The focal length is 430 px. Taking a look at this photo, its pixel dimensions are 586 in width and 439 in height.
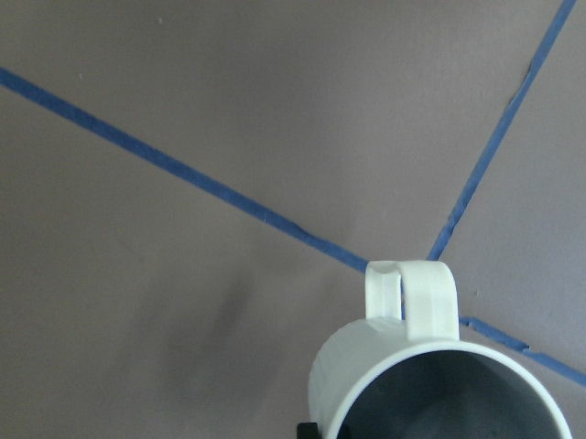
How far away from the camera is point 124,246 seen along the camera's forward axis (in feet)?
0.959

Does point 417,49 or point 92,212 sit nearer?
point 92,212

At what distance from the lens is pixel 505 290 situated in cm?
35.4

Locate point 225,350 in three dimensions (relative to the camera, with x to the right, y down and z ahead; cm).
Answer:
(-5.0, 9.6, 31.7)

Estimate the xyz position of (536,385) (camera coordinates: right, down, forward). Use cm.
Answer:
(10.1, 6.8, 17.6)

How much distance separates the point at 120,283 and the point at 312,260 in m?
0.137

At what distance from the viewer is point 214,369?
318mm

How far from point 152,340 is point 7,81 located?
19.4cm

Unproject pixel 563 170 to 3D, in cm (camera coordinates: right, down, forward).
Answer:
(22.0, -4.2, 34.6)

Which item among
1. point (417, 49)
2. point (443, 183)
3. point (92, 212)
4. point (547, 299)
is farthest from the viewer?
point (547, 299)

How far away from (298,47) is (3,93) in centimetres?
19.1

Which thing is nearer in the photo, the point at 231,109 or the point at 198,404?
the point at 231,109

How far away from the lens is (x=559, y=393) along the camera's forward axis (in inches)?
15.03

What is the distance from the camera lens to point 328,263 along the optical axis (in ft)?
1.054

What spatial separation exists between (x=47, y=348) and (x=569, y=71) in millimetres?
440

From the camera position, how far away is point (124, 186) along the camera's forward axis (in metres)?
0.286

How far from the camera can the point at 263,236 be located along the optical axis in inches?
12.16

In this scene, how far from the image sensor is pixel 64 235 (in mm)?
284

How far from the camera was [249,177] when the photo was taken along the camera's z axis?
0.300m

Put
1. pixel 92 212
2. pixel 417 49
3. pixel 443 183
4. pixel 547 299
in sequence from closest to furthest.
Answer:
pixel 92 212, pixel 417 49, pixel 443 183, pixel 547 299

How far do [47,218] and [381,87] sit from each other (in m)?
0.246

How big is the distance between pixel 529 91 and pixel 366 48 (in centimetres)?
13.7

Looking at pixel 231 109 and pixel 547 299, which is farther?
pixel 547 299
